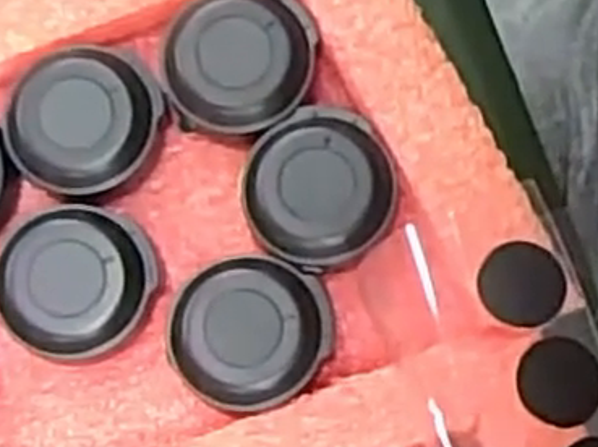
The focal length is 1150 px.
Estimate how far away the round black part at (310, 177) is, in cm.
21.9
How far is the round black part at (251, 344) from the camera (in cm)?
21.5
